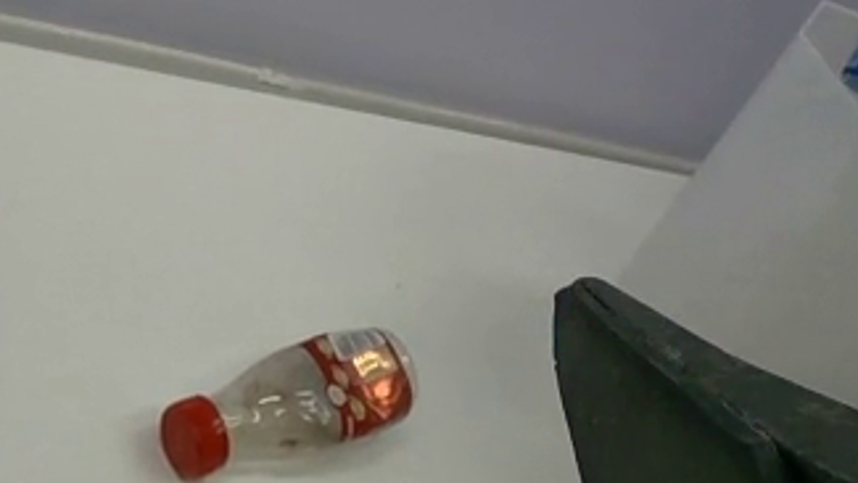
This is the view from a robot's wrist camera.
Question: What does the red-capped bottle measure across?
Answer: 5.3 centimeters

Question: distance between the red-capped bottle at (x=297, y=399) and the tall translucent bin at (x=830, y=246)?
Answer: 29.3 centimeters

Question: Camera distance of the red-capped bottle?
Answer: 54.8 centimeters

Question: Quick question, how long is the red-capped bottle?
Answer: 14.9 centimeters

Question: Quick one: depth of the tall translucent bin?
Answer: 54.1 centimeters

